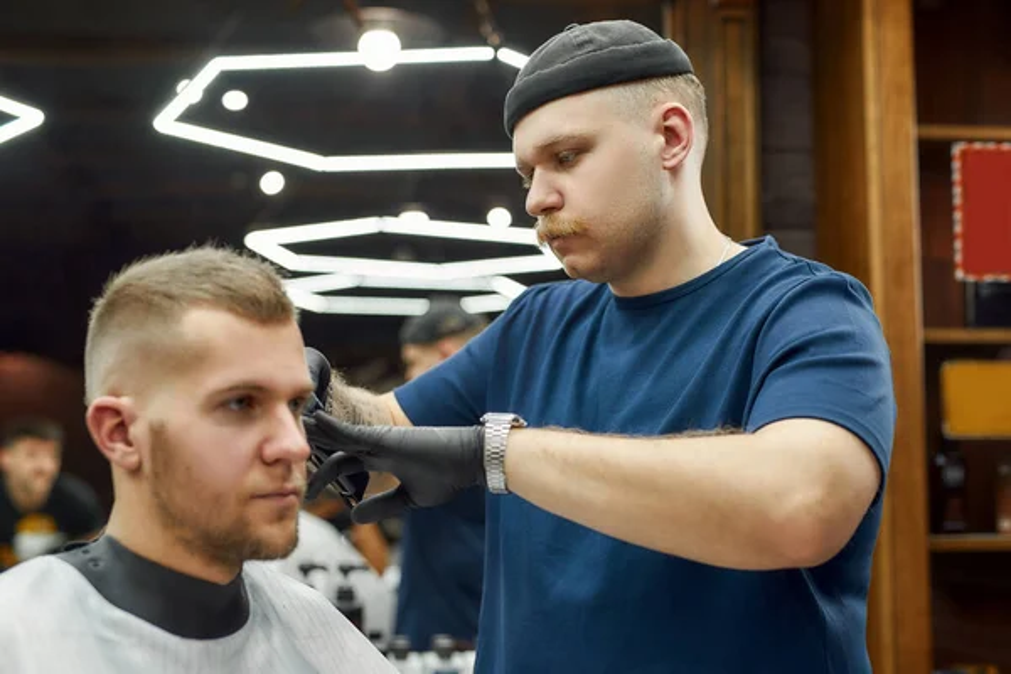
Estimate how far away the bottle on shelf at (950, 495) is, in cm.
340.0
